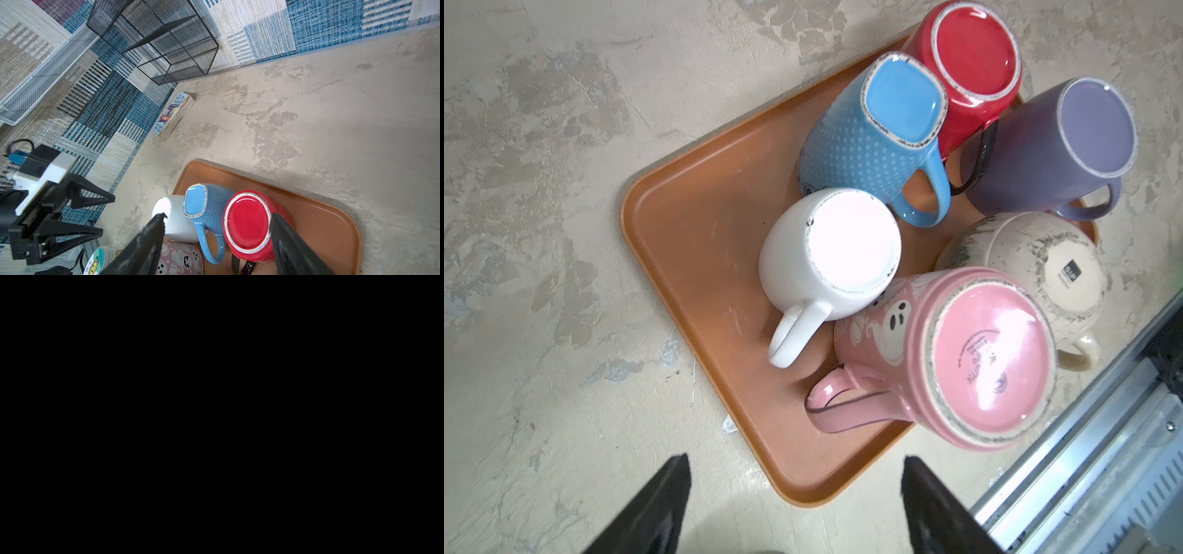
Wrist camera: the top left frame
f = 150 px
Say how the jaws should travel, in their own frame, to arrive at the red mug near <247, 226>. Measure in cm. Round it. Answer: right 4, down 11, forward 7
